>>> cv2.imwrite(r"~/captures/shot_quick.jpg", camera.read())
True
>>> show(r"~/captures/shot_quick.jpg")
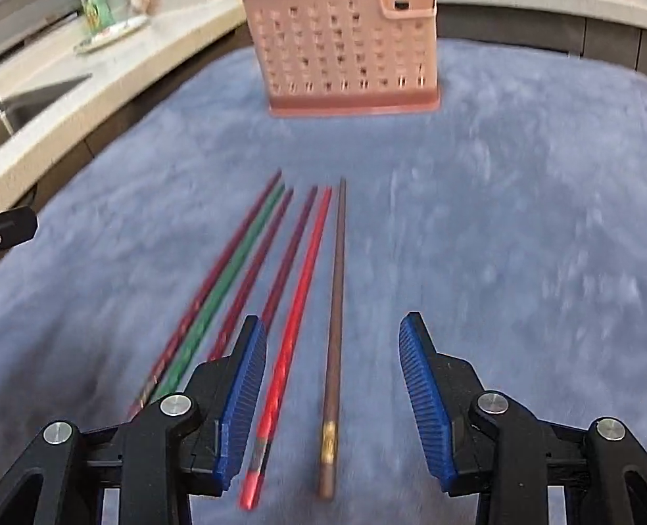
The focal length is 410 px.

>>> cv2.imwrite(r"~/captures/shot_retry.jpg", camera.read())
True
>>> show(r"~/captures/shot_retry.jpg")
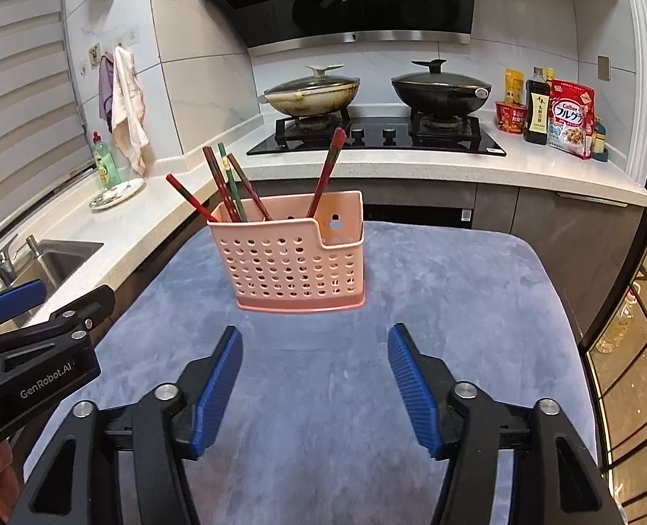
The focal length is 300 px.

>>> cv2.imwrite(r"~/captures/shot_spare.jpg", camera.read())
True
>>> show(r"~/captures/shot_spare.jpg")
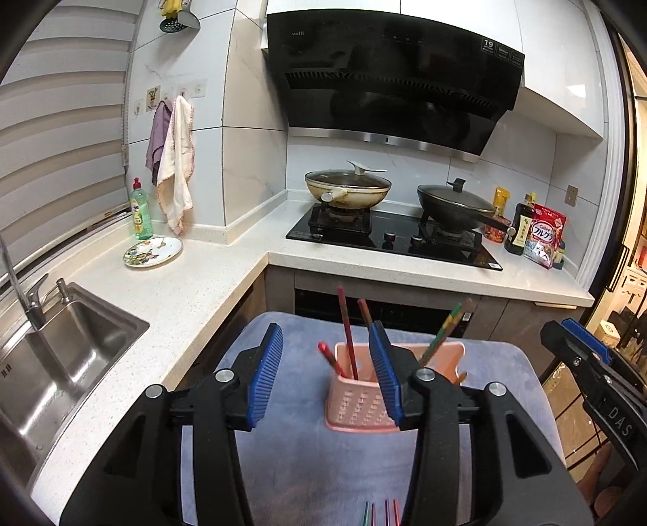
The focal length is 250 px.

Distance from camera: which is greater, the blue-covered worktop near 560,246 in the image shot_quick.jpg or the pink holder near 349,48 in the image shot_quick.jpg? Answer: The pink holder
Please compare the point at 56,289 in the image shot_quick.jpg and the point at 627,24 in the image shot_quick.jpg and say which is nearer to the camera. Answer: The point at 56,289 in the image shot_quick.jpg
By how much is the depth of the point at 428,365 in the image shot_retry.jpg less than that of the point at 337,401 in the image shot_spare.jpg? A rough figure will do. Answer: 191 millimetres
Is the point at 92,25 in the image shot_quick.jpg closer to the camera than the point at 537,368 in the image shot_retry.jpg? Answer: Nope
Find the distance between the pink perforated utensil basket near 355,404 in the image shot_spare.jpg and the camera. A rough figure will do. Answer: 281 millimetres
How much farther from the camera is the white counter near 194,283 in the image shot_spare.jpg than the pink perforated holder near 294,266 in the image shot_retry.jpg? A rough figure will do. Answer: 166 millimetres
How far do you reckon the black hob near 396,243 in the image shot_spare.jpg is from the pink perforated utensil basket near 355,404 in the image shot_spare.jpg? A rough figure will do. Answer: 631 millimetres
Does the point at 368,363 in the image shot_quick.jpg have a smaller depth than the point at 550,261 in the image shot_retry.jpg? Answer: Yep
